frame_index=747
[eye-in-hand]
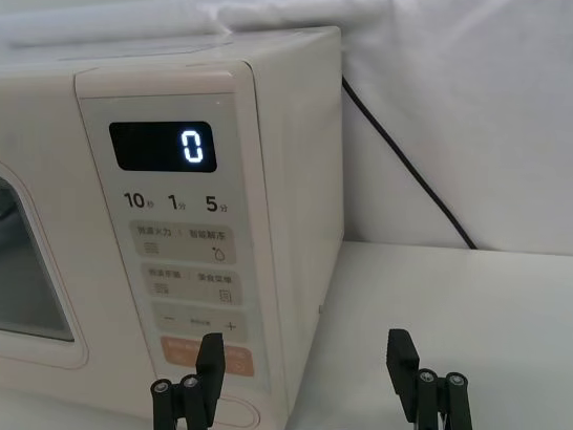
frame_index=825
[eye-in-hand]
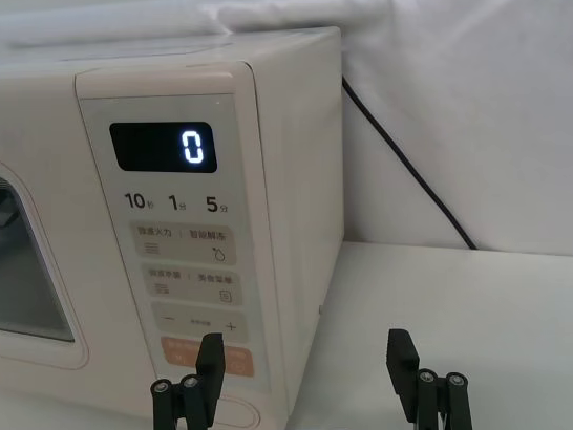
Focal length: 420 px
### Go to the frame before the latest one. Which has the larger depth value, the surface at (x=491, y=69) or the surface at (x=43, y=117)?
the surface at (x=491, y=69)

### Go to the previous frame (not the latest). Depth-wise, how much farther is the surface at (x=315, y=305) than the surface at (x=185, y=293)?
0.123 m

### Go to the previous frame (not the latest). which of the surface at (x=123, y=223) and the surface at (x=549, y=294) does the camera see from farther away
the surface at (x=549, y=294)

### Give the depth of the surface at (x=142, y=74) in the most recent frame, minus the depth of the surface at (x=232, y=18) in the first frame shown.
-0.248 m

